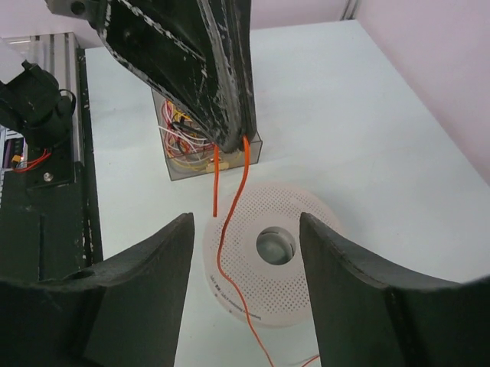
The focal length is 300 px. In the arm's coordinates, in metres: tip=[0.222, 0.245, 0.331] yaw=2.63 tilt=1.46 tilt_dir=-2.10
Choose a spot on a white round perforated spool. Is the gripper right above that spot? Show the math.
White round perforated spool: pixel (274, 290)
Going straight down, the gripper lands at: (222, 319)
Gap right in the picture ≈ 0.061 m
Gap up in the picture ≈ 0.025 m
Picture right, in the arm's axes = (cos(yaw), sin(yaw)) = (cos(2.63), sin(2.63)) = (-0.872, 0.490)
Picture up, in the arm's axes = (-sin(yaw), cos(yaw)) = (-0.490, -0.872)
Move = gap right × picture right + gap up × picture up = 0.061 × (-0.872, 0.490) + 0.025 × (-0.490, -0.872) = (-0.065, 0.008) m
Goal = tip + move = (0.222, 0.245) + (-0.065, 0.008) = (0.157, 0.253) m
Distance to move = √((-0.065)² + 0.008²) = 0.065 m
Lined up (within 0.02 m)? 0.065 ≥ 0.02, so no
